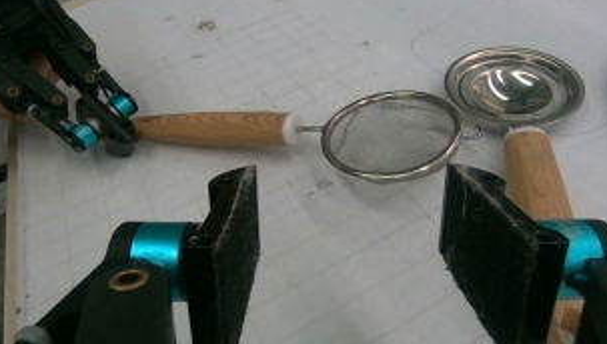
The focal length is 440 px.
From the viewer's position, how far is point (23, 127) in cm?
33.1

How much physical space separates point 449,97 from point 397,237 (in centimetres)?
9.9

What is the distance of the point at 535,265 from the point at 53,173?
0.958 ft

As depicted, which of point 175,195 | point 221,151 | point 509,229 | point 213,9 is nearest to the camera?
point 509,229

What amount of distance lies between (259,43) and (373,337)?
0.263m

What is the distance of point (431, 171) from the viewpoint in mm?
199

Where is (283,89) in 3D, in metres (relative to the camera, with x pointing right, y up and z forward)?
(-0.014, 0.057, 0.303)

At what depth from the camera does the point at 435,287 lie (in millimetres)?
177

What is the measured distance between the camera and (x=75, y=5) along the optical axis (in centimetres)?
51.4

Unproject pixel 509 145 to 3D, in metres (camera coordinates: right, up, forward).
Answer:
(0.097, 0.013, 0.204)

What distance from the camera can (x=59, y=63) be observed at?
0.274 metres

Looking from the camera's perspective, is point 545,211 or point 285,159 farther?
point 285,159

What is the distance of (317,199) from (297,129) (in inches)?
2.12

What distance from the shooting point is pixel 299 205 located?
22.3 cm

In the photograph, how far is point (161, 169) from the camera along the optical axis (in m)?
0.264

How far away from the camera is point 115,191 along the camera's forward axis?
25.8cm

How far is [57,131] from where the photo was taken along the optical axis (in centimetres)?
25.4

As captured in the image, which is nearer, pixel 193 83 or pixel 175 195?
pixel 175 195

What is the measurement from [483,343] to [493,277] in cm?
9.2

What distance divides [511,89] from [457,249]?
0.586ft

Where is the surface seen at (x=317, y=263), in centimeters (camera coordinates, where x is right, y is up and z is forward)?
(0.6, -4.1, 19.6)

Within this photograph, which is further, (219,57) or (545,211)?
(219,57)

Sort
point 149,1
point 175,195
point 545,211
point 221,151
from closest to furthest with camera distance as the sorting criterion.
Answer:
point 545,211 → point 175,195 → point 221,151 → point 149,1
